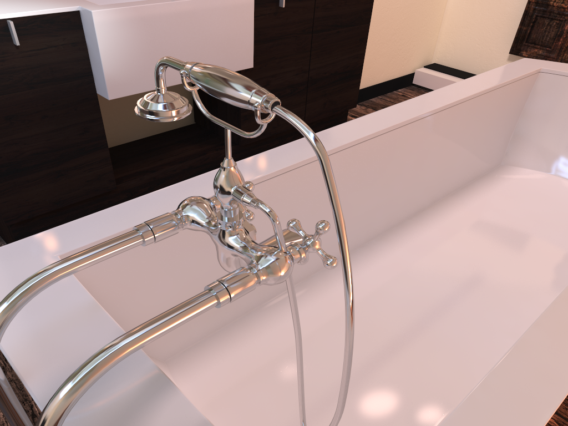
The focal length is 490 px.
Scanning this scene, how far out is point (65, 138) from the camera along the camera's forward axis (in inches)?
65.0

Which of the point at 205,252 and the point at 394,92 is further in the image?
the point at 394,92

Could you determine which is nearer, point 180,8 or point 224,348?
point 224,348

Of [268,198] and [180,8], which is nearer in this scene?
[268,198]

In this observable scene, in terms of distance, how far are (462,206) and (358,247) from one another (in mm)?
483

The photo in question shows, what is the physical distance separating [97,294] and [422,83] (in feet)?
10.7

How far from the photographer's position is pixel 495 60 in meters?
3.42

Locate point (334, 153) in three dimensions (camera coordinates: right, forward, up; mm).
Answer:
(127, 1232, 199)

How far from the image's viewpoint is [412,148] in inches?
58.9

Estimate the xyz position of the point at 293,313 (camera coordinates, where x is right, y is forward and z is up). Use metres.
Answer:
(0.01, 0.71, -0.12)

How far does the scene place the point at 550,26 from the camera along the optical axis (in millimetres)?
3030

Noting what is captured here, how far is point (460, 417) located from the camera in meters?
0.62

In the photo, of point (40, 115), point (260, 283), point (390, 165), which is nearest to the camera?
point (260, 283)

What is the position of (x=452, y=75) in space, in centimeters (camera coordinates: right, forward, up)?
(121, 354, 113)

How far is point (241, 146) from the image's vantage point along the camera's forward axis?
7.39ft

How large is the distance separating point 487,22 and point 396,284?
2.75 m

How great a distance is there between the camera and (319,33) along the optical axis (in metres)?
2.24

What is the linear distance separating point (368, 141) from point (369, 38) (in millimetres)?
2072

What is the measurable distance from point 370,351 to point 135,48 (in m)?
1.18

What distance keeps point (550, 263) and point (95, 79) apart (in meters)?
1.55

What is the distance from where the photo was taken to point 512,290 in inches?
54.4

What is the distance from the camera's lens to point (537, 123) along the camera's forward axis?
1957mm

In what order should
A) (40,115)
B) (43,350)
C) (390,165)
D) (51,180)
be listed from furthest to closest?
(51,180) → (40,115) → (390,165) → (43,350)
